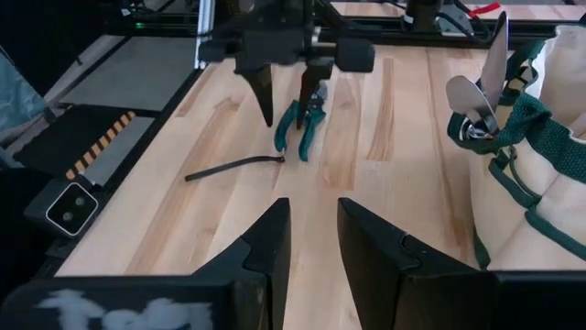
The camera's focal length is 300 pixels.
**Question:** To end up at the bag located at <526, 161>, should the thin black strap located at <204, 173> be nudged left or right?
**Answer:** right

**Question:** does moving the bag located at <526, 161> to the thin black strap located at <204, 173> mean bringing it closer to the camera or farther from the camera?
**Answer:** farther

